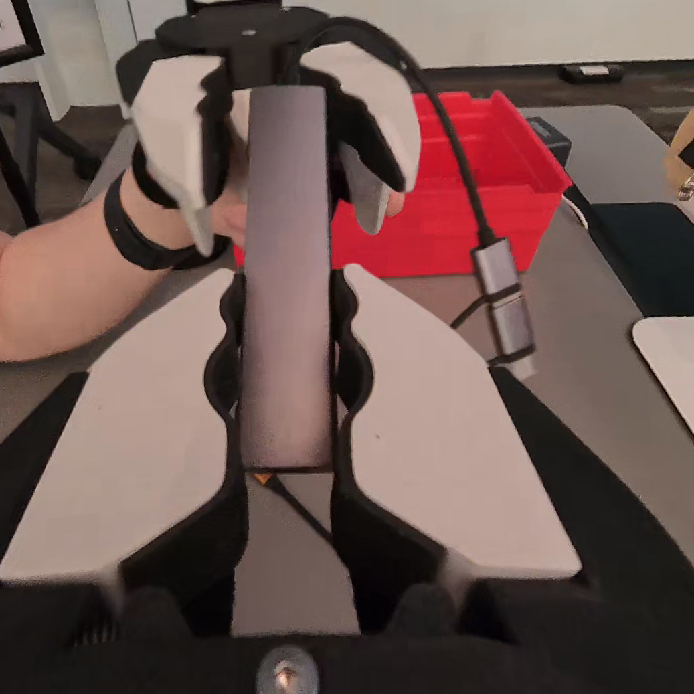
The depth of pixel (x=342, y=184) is 0.212 m.
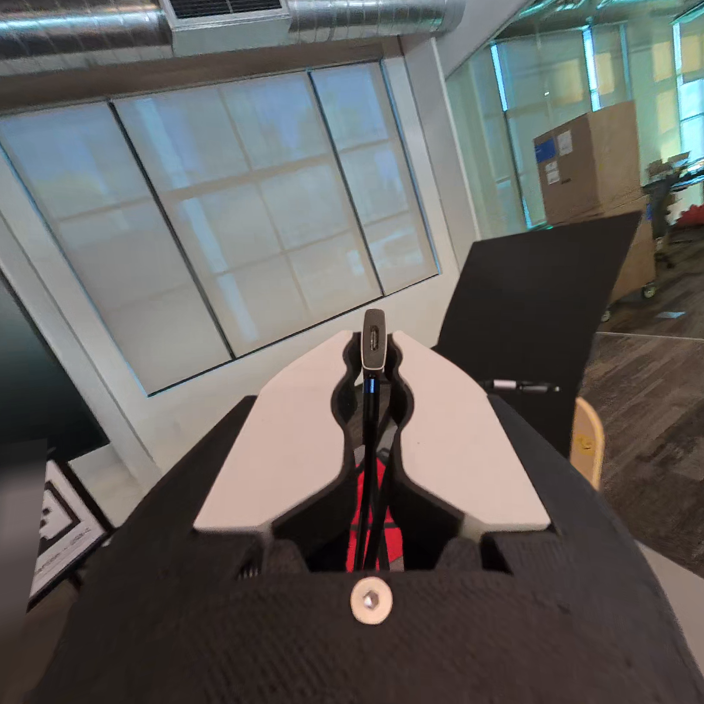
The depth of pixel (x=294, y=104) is 3.068 m.
